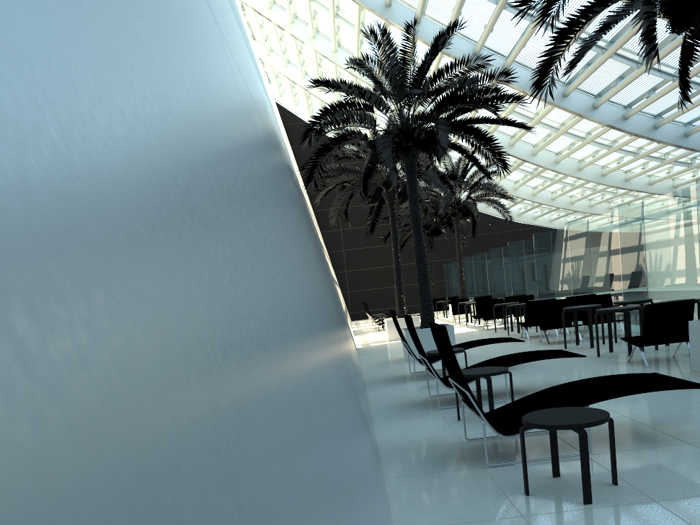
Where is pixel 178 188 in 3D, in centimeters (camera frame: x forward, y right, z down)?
(106, -28, -12)

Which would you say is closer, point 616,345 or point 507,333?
point 616,345

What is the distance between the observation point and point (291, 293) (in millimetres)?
2506

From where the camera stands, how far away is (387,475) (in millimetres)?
4847

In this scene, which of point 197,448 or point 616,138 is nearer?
point 197,448

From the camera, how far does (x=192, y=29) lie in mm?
2350

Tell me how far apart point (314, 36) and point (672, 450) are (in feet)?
77.2

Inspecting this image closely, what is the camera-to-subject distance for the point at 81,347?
470mm

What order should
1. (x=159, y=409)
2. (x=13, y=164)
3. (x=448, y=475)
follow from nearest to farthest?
(x=13, y=164) < (x=159, y=409) < (x=448, y=475)

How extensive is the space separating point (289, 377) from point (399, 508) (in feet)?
9.50

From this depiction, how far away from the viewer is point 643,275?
12784 mm

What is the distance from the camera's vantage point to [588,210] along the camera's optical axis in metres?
31.6

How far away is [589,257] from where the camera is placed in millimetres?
15639

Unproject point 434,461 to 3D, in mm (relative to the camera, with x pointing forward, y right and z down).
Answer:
(5115, 715, 1665)

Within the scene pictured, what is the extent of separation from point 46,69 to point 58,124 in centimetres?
7

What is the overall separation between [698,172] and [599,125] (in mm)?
5438

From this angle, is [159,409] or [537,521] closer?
[159,409]

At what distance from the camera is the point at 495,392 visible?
8052 millimetres

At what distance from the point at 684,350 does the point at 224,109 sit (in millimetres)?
9654

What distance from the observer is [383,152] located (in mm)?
12129

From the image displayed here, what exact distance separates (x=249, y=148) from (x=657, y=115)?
1944cm

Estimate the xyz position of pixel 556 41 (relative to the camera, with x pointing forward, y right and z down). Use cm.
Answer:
(870, 266, -278)

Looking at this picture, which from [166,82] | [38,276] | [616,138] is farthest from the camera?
[616,138]
